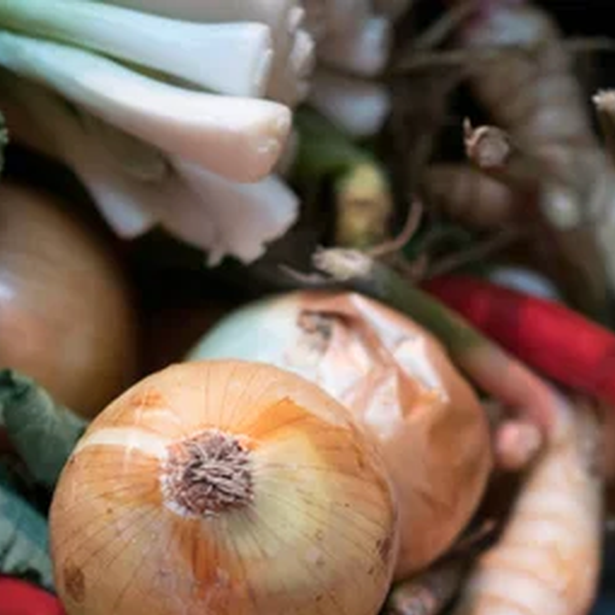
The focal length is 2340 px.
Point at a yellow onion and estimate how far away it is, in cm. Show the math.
Position in the image: (223, 529)
Edge pixels: (51, 539), (396, 517)
Apparent size = √((396 − 51)² + (539 − 517)²) = 346 px
Real size ≈ 7.1 cm
Distance from the camera = focal length × real size / apparent size = 2340 × 7.1 / 346 = 48.0 cm
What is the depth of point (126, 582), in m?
0.48
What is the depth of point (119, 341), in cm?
56.1
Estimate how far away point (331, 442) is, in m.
0.49
